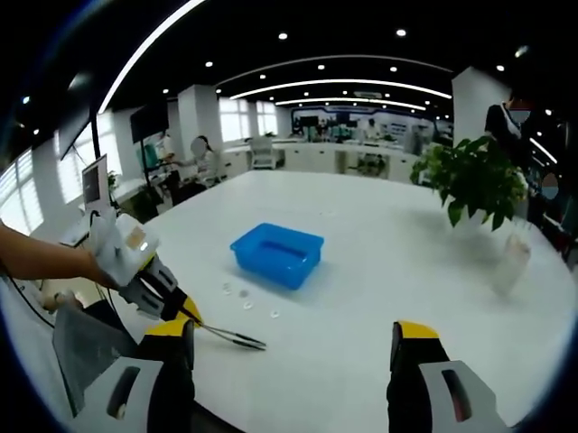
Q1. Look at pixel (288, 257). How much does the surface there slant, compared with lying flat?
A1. approx. 1 degree

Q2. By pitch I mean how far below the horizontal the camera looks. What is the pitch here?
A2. approx. 26 degrees

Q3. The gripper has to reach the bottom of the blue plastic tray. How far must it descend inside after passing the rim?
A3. approx. 0.050 m

